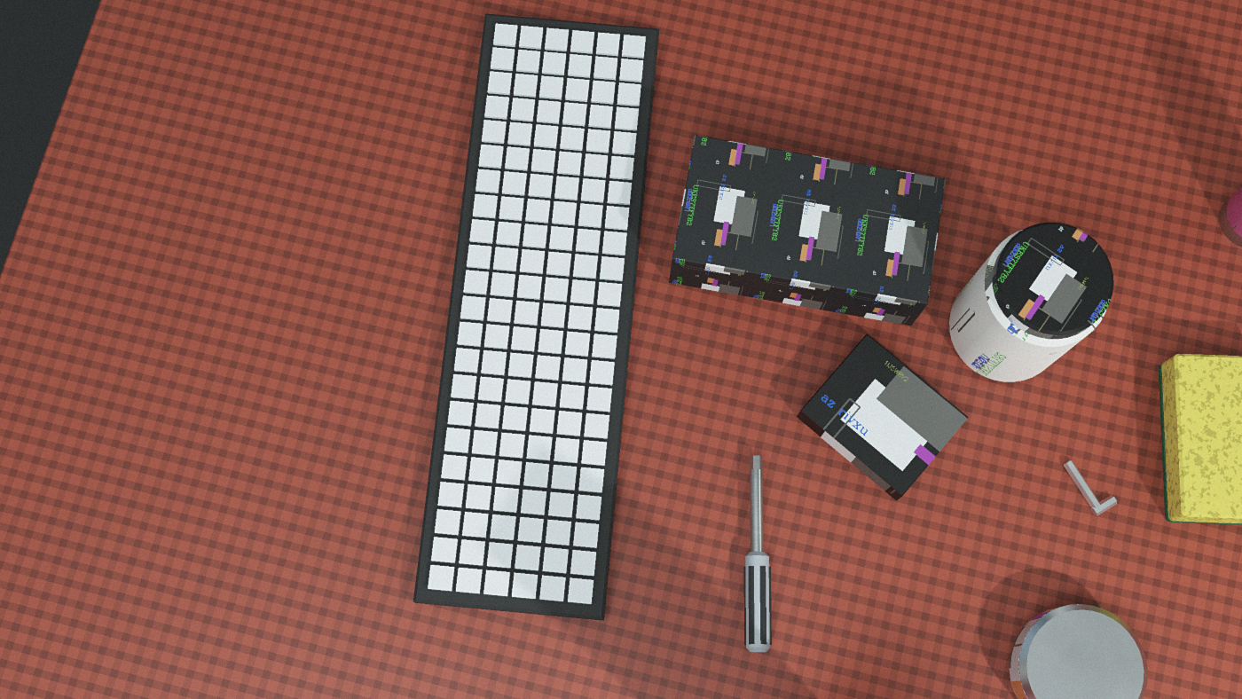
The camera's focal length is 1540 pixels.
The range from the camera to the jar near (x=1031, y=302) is 96.9 centimeters.
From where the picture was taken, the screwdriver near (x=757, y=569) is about 104.6 centimeters away.
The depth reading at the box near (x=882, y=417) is 106.2 centimeters.
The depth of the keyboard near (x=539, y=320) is 108.9 centimeters.
